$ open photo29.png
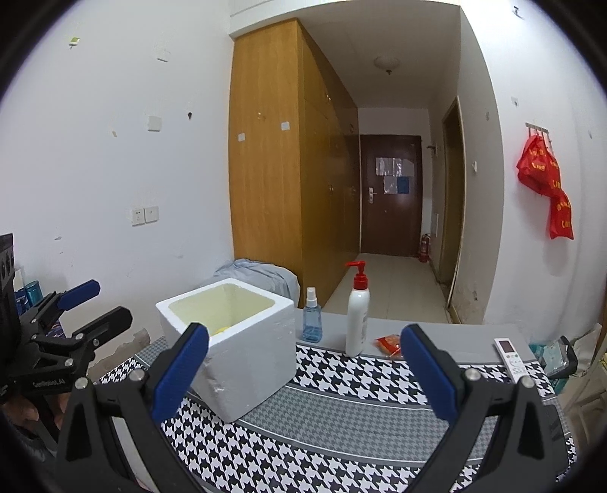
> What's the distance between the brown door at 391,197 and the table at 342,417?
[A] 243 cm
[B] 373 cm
[B] 373 cm
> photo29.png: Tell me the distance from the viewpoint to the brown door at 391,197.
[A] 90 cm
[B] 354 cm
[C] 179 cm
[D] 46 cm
[B] 354 cm
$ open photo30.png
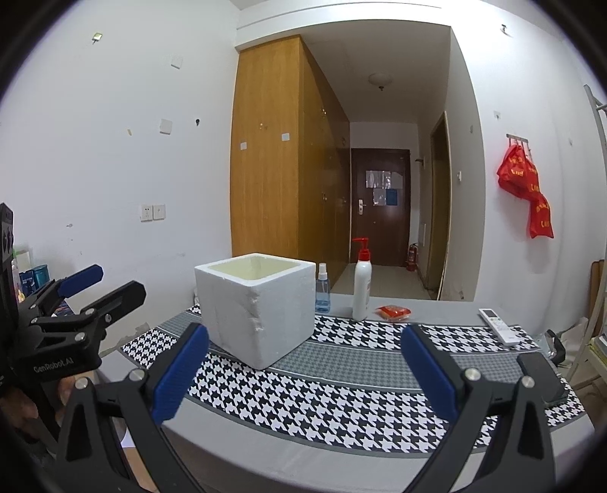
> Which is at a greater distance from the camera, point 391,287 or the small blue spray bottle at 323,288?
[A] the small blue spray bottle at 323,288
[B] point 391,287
[B] point 391,287
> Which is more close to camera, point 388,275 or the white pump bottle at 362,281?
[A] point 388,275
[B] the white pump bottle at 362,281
[B] the white pump bottle at 362,281
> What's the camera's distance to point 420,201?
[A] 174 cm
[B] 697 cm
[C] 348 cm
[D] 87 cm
[C] 348 cm
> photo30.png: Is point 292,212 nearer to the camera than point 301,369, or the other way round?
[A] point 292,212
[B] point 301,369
[B] point 301,369
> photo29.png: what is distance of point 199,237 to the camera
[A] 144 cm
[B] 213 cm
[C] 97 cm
[A] 144 cm
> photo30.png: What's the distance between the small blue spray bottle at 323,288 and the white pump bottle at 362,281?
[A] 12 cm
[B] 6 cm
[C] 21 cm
[A] 12 cm
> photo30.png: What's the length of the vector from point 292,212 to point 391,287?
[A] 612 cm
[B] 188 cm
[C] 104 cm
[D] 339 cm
[B] 188 cm
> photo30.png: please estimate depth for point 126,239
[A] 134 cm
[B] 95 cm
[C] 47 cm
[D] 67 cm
[B] 95 cm
